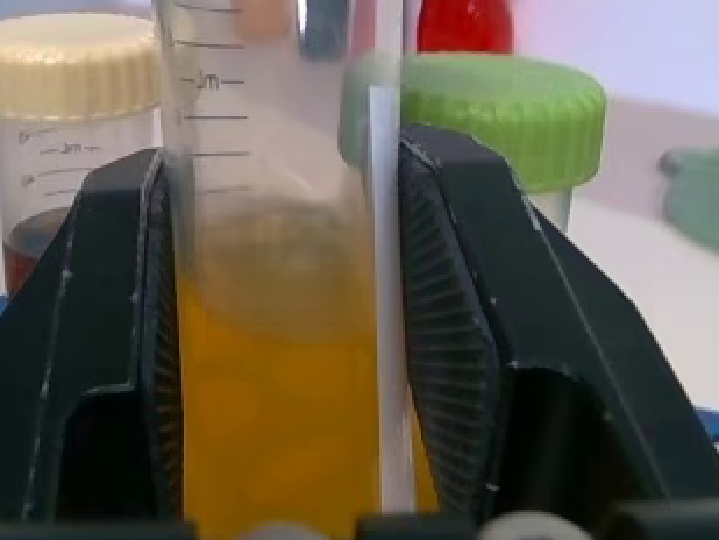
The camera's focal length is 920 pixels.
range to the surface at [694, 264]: 381 mm
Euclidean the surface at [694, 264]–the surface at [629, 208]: 57 mm
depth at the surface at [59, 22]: 155 mm
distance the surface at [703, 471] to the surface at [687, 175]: 429 mm
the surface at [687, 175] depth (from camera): 474 mm
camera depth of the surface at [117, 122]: 148 mm
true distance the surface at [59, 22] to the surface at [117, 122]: 25 mm
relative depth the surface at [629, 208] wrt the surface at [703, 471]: 361 mm
